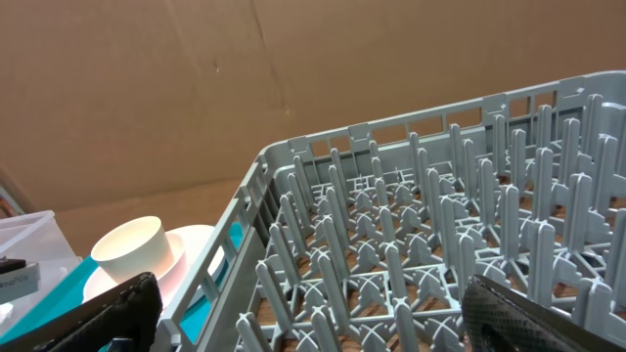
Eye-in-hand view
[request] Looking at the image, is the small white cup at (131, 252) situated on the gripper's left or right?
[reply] Left.
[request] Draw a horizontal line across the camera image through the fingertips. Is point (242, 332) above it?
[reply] No.
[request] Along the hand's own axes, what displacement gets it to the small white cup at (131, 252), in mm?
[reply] 187 mm to the left; 139 mm down; 192 mm forward.
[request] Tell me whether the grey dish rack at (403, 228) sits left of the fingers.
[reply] No.
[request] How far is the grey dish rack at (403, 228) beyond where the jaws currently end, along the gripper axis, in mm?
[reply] ~239 mm.
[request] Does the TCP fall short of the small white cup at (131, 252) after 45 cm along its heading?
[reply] No.
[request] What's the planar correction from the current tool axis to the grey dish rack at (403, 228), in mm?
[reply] 107 mm to the right; 139 mm down.
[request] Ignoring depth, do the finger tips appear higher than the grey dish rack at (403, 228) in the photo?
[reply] No.
